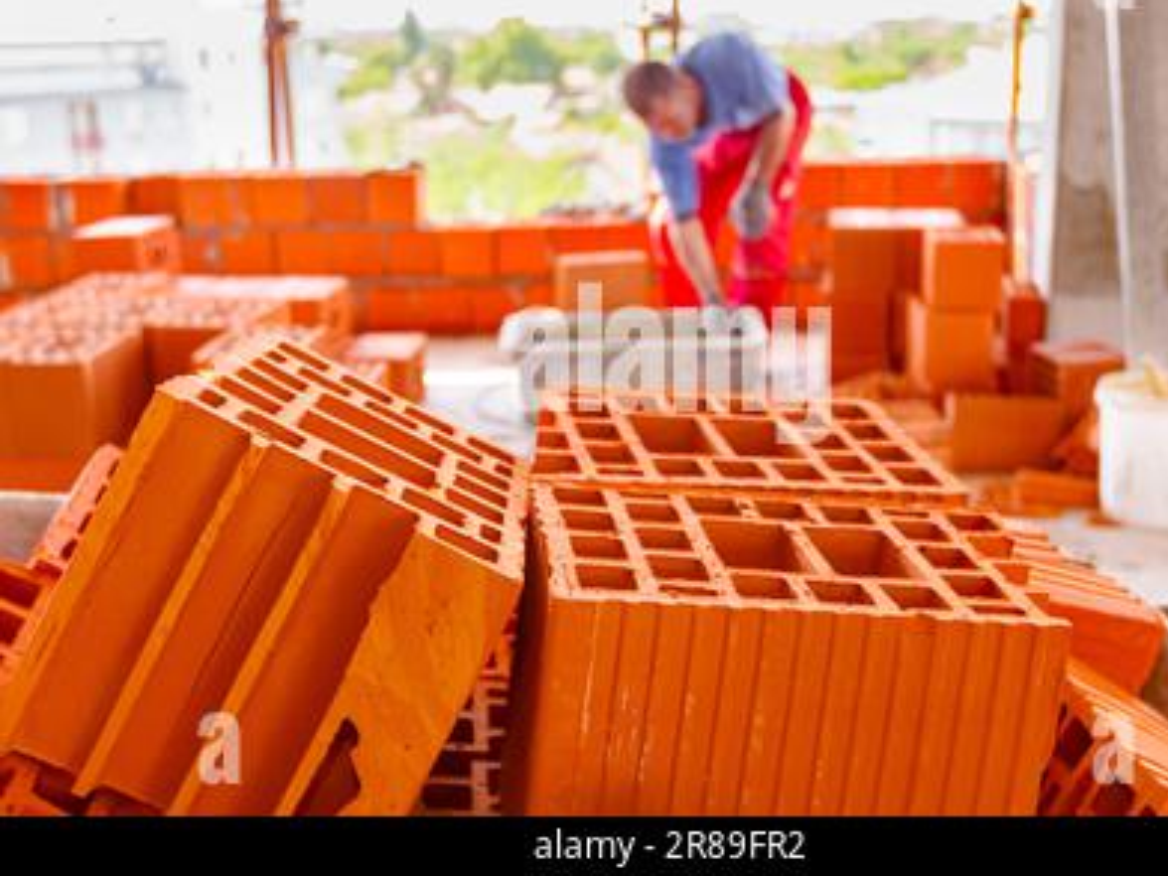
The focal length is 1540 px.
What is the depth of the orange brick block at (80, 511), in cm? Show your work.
Opposite edges: (112, 444), (38, 575)
Real span ≈ 36.8 cm
Span in pixels = √((112 − 38)² + (575 − 444)²) = 150 px
Depth = focal length × real span ÷ span in pixels = 1540 × 36.8 ÷ 150 = 377.8 cm
